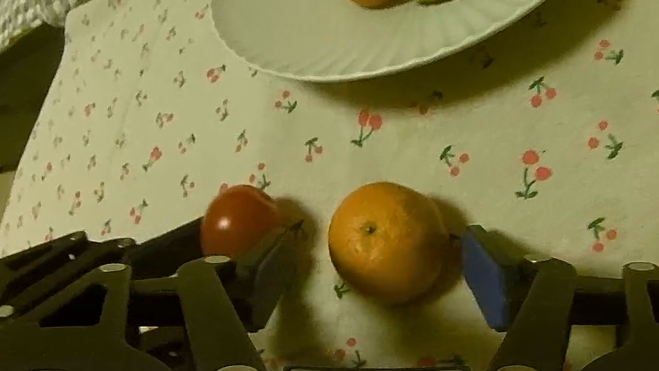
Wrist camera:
Question: After a horizontal flip of the image, would the tomato at (x=240, y=216) sit on the right side of the orange fruit at (x=386, y=233)?
Answer: Yes.

Question: Making a two-panel strip of the tomato at (x=240, y=216) and the orange fruit at (x=386, y=233) arranged as they are in the photo, which panel goes on the left, the tomato at (x=240, y=216) or the orange fruit at (x=386, y=233)?
Answer: The tomato.

